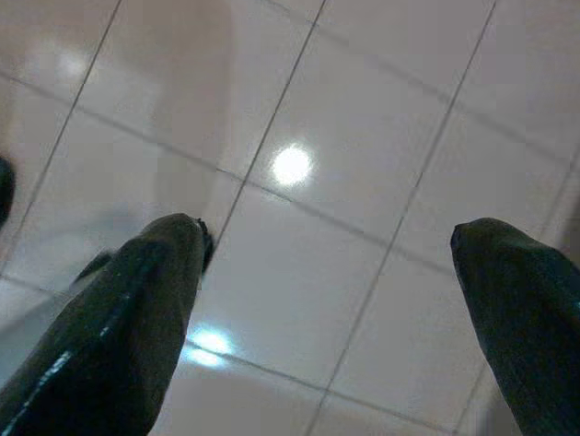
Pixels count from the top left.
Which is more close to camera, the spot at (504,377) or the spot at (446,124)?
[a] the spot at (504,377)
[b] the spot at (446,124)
[a]
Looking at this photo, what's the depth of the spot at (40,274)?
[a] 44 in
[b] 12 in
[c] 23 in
[c]
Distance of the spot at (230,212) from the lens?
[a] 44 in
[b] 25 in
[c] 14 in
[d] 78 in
[b]
